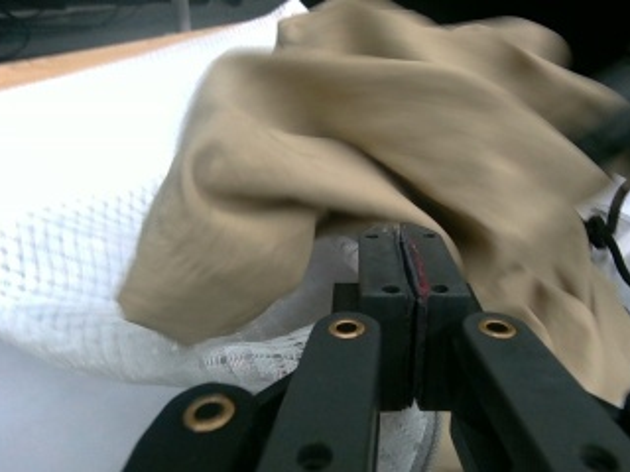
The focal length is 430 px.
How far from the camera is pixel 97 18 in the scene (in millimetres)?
1726

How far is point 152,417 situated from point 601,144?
8.06 inches

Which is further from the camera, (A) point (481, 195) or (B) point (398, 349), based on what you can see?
(A) point (481, 195)

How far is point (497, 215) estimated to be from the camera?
116 mm

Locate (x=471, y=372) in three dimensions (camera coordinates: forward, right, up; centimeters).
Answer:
(6.4, 2.4, -2.1)

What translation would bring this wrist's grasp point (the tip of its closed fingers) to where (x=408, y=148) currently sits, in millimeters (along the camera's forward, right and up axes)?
(23, 10, 36)

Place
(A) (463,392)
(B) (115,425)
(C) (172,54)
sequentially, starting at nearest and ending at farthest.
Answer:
(A) (463,392) → (B) (115,425) → (C) (172,54)

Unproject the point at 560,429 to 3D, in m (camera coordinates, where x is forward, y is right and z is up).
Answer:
(0.047, 0.029, -0.023)

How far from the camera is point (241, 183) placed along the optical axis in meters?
0.102

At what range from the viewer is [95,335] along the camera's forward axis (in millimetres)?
166

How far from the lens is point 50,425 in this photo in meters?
0.190

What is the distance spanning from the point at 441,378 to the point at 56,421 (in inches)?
7.16

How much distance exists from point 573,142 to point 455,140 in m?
0.035

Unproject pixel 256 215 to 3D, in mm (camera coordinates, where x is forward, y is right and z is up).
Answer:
(111, -15, 5)

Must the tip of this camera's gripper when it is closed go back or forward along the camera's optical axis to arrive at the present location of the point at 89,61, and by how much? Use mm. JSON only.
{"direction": "forward", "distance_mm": 286}

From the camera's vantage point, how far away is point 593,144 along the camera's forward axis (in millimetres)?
120

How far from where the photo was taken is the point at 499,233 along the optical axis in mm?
115

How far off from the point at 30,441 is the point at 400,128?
193mm

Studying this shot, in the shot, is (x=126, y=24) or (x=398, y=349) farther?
(x=126, y=24)

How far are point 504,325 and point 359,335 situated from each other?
0.025 metres

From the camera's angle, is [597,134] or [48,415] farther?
[48,415]

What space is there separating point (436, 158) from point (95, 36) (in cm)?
186.7

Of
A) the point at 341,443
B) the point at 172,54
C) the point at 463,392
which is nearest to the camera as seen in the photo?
the point at 341,443

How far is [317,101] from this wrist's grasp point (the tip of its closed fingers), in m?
0.049

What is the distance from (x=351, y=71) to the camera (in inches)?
4.49

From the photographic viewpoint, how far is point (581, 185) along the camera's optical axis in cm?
12.2

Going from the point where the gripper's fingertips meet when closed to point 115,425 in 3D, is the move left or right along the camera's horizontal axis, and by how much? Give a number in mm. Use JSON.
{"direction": "left", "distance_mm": 106}
